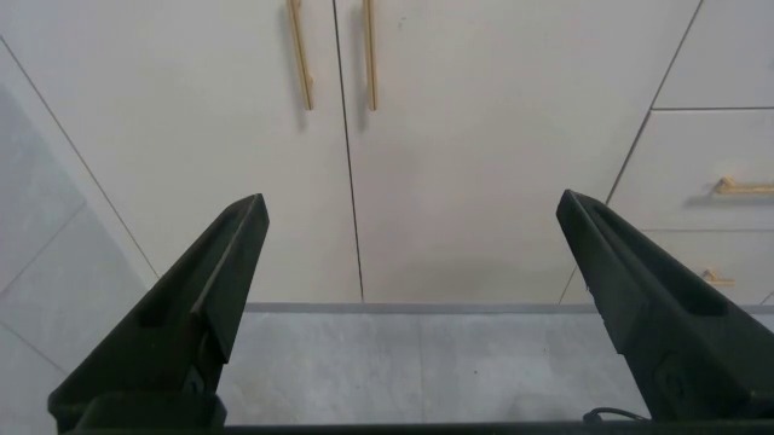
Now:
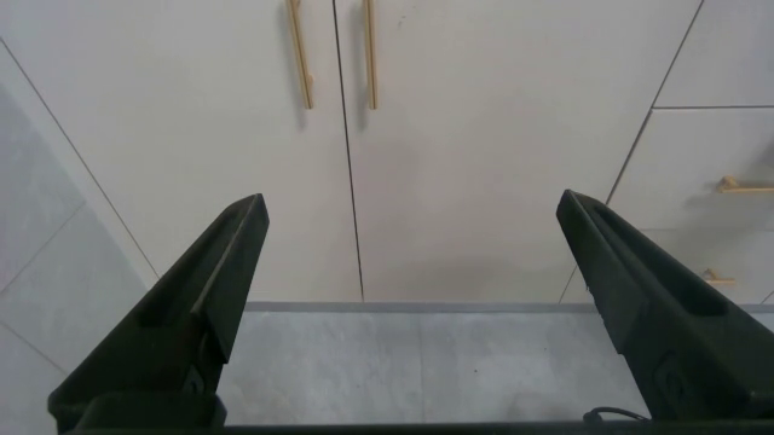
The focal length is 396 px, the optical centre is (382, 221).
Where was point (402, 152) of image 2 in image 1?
[402, 153]
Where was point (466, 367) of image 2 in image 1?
[466, 368]
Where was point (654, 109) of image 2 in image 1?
[653, 110]
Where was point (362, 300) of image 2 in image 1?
[362, 301]
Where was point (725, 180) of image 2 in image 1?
[723, 181]
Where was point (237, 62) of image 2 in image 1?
[238, 63]
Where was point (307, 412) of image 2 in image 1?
[307, 413]
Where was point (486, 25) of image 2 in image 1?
[486, 27]
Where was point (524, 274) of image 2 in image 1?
[523, 275]
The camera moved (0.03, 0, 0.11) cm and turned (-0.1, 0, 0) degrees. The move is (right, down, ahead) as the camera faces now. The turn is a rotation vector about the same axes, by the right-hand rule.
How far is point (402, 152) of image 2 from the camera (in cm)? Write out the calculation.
Match in image 1: (402, 153)
Lens distortion: small
Without the rotation = (402, 153) rotated by (0.1, 0, 0) degrees = (402, 152)
Parallax in x = 402 - 402 = 0 px, too small to triangulate
Depth by eye ≈ 57.3 cm
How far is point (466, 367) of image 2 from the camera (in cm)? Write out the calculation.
Match in image 1: (466, 368)
Lens distortion: small
Without the rotation = (466, 368) rotated by (0.1, 0, 0) degrees = (466, 367)
Parallax in x = 466 - 466 = 0 px, too small to triangulate
Depth by eye ≈ 82.5 cm
